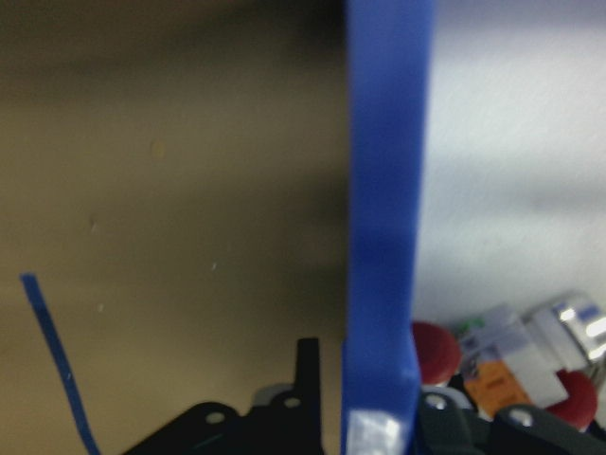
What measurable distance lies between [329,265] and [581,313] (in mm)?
114

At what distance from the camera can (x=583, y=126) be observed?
0.564 feet

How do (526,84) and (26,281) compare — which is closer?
(526,84)

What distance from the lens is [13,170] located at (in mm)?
221

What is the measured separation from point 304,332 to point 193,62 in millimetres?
149

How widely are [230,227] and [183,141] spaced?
4.8 centimetres

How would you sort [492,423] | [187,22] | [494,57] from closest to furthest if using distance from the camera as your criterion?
1. [492,423]
2. [494,57]
3. [187,22]

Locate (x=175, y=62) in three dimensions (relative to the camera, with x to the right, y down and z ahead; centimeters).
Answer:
(-5.9, -7.4, 19.5)

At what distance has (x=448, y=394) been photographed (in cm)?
11.8

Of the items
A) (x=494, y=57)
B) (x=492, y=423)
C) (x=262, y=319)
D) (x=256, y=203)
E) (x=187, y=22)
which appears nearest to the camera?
(x=492, y=423)

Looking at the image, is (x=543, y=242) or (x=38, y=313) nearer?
(x=543, y=242)

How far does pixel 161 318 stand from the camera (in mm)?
251

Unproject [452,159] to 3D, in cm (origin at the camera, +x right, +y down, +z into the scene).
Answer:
(6.0, -2.8, 18.1)

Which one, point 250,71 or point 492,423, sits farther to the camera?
point 250,71

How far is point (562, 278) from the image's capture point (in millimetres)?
199

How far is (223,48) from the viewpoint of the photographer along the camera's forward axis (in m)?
0.19

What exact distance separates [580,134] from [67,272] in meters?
0.26

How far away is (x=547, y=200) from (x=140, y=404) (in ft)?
0.86

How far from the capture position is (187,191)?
8.61 inches

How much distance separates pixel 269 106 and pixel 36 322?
0.631ft

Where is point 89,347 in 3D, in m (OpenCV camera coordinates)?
(-0.132, 0.072, 0.265)

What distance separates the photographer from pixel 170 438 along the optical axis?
0.10 metres

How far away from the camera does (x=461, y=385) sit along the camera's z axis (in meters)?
0.19
